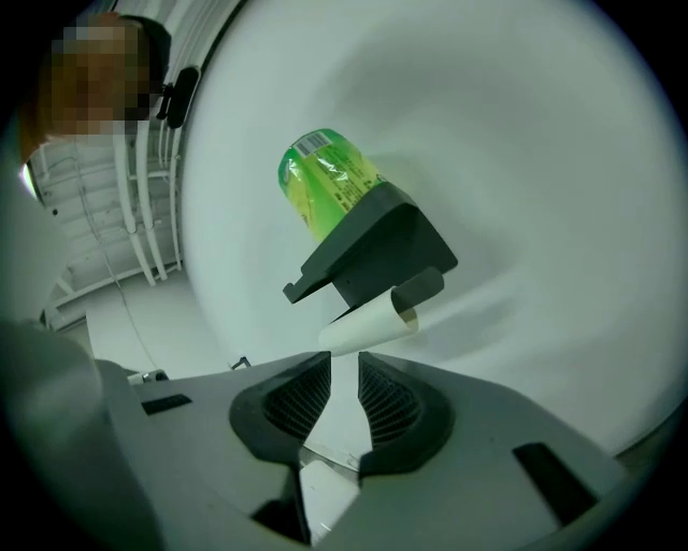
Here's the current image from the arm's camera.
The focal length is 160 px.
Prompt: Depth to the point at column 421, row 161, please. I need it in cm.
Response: It's about 14.5 cm away.

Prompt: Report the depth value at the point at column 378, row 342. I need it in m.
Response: The camera is 0.140 m from the point at column 378, row 342.

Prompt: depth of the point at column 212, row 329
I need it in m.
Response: Around 1.492 m.

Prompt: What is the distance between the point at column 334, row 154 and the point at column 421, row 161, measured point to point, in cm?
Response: Roughly 9.6 cm in a straight line.

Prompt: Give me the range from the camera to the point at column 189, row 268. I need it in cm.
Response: 131.2 cm.

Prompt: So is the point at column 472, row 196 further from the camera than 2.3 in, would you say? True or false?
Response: true

